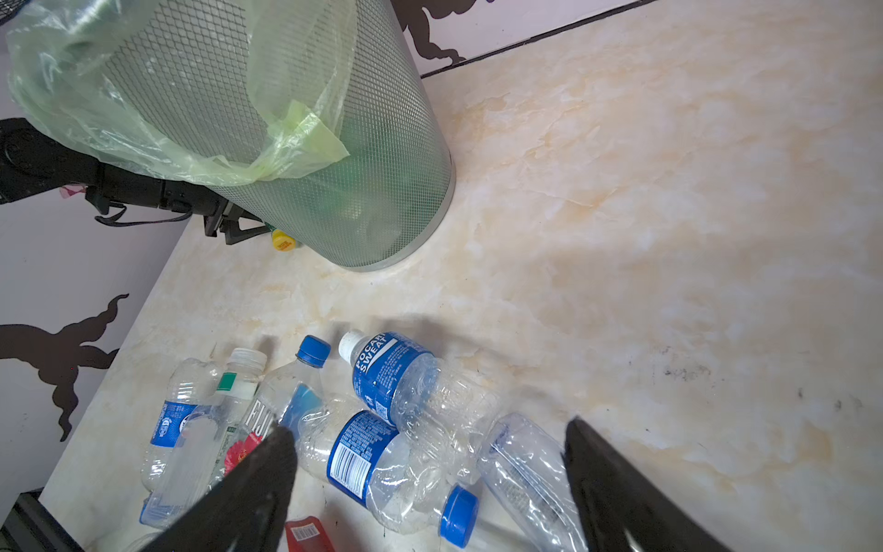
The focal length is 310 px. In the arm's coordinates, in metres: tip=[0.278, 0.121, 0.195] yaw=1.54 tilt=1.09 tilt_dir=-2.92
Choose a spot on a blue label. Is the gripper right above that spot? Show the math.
Blue label: pixel (366, 435)
Spot straight below the gripper: (519, 454)
Error right in the image ≈ -0.116 m
Error up in the image ≈ 0.014 m
Image right, in the arm's axes = (cos(yaw), sin(yaw)) = (cos(1.54), sin(1.54)) = (0.031, 1.000)
Image up, in the arm's axes = (-sin(yaw), cos(yaw)) = (-1.000, 0.031)
Move = error right × image right + error up × image up = -0.116 × (0.031, 1.000) + 0.014 × (-1.000, 0.031) = (-0.018, -0.116) m
Goal = tip + move = (0.278, 0.121) + (-0.018, -0.116) = (0.260, 0.005) m
Length of the move = √((-0.018)² + (-0.116)²) = 0.117 m
Lined up (within 0.02 m)? 0.117 ≥ 0.02, so no
